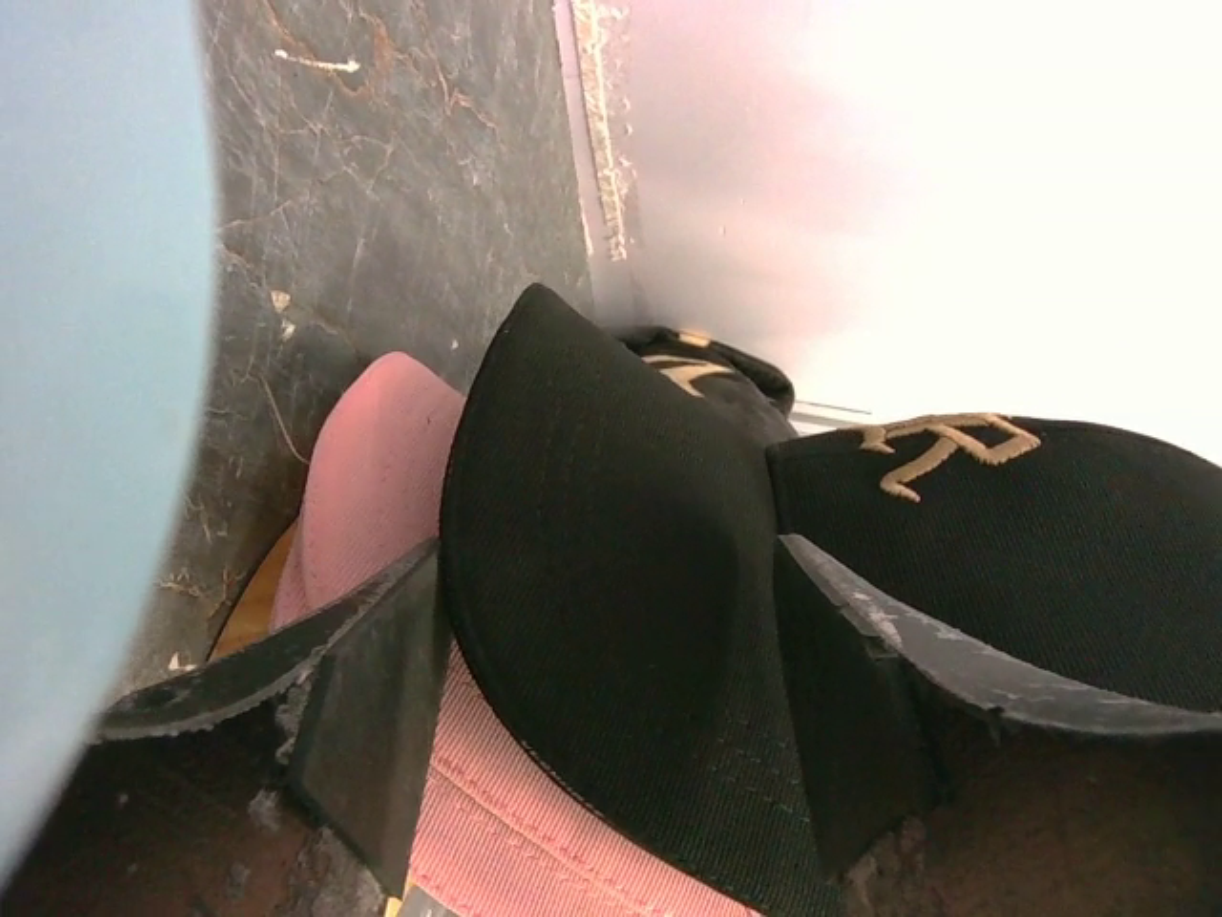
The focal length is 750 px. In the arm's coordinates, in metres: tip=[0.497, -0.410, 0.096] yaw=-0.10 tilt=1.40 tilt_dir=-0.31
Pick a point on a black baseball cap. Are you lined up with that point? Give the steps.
Black baseball cap: at (715, 625)
Where the gripper would land if lowered vertically: (611, 553)
Error right in the image ≈ -0.013 m, after correcting for the viewing angle (in raw pixels, the point is right of the landing spot)
Error up in the image ≈ 0.006 m, after correcting for the viewing angle (in raw pixels, the point is below the landing spot)
Image right, in the arm's axes = (cos(yaw), sin(yaw)) = (cos(-0.10), sin(-0.10)) = (0.995, -0.100)
Image up, in the arm's axes = (-sin(yaw), cos(yaw)) = (0.100, 0.995)
Move = error right * image right + error up * image up = -0.013 * (0.995, -0.100) + 0.006 * (0.100, 0.995) = (-0.012, 0.007) m
Goal = tip + move = (0.497, -0.410) + (-0.012, 0.007) = (0.485, -0.403) m
Length of the move = sqrt((-0.012)^2 + 0.007^2) = 0.014 m
Lined up (within 0.02 m)? 0.014 < 0.02, so yes
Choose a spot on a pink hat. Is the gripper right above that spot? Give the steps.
Pink hat: at (506, 849)
Where the gripper would land if lowered vertically: (611, 553)
Error right in the image ≈ -0.055 m
Error up in the image ≈ 0.005 m, after correcting for the viewing angle (in raw pixels, the point is below the landing spot)
Image right, in the arm's axes = (cos(yaw), sin(yaw)) = (cos(-0.10), sin(-0.10)) = (0.995, -0.100)
Image up, in the arm's axes = (-sin(yaw), cos(yaw)) = (0.100, 0.995)
Move = error right * image right + error up * image up = -0.055 * (0.995, -0.100) + 0.005 * (0.100, 0.995) = (-0.054, 0.010) m
Goal = tip + move = (0.497, -0.410) + (-0.054, 0.010) = (0.443, -0.400) m
Length of the move = sqrt((-0.054)^2 + 0.010^2) = 0.055 m
Lined up (within 0.02 m)? 0.055 >= 0.02, so no
